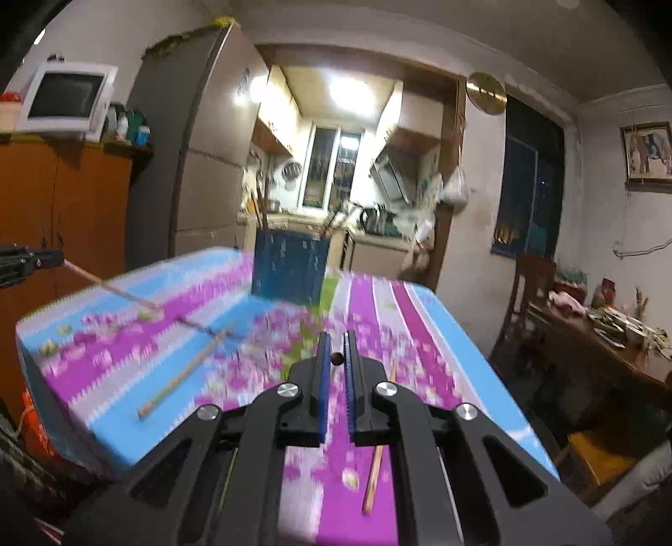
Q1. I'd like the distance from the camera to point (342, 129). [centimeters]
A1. Roughly 348.4 centimeters.

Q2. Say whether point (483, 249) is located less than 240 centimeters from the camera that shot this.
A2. yes

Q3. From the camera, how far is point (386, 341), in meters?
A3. It's 0.427 meters away.

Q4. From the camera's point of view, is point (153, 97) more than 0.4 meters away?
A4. yes

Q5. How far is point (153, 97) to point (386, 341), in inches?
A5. Around 57.2 inches.

